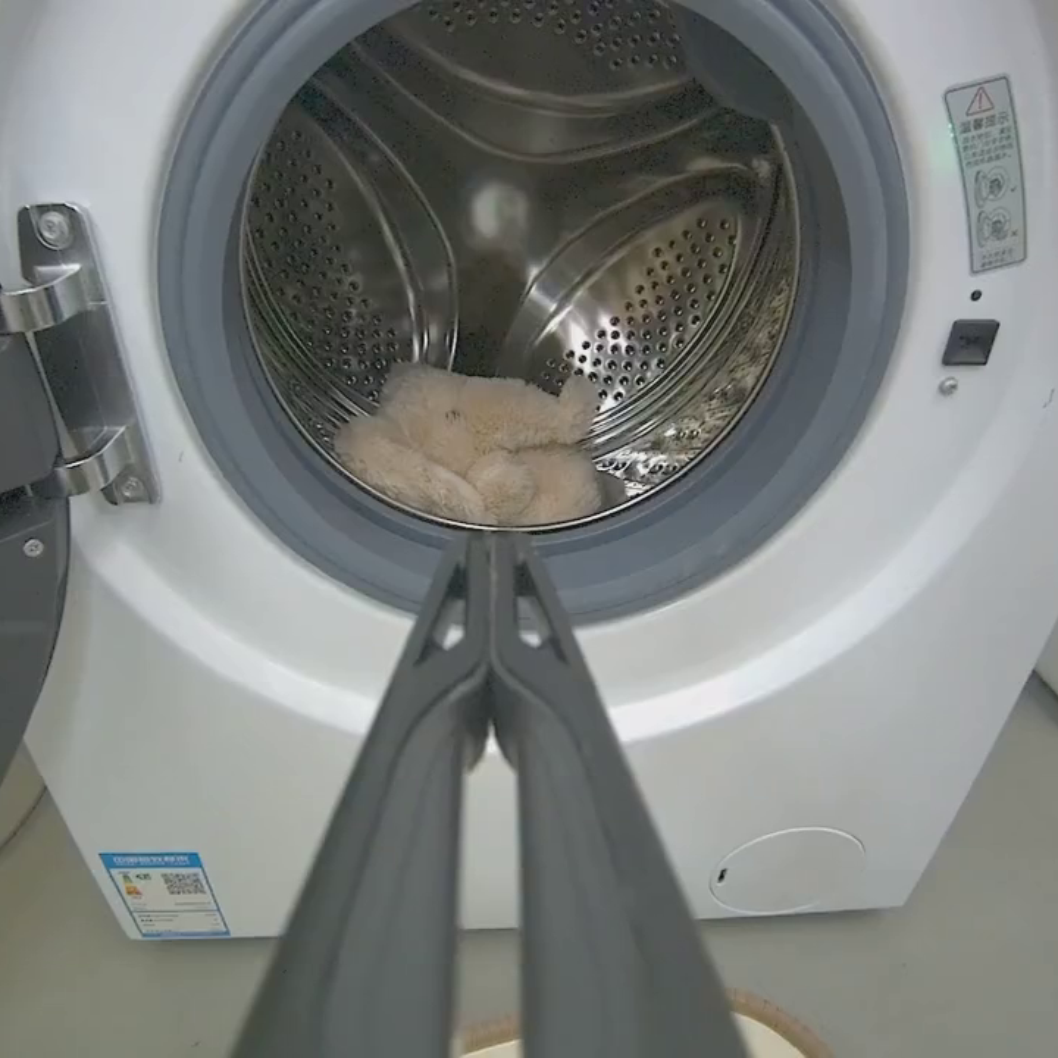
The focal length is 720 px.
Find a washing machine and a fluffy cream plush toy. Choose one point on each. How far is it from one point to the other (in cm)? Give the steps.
Washing machine: at (19, 254), depth: about 30.4 cm
Fluffy cream plush toy: at (463, 450), depth: about 51.7 cm
Gap in the image plane: about 19.0 cm
Depth gap = 51.7 - 30.4 = 21.3 cm
Total distance = sqrt(gap in the image plane^2 + depth gap^2) = sqrt(19.0^2 + 21.3^2) = 28.5 cm
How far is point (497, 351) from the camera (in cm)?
75.0
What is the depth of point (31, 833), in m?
0.663
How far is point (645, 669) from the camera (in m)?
0.446
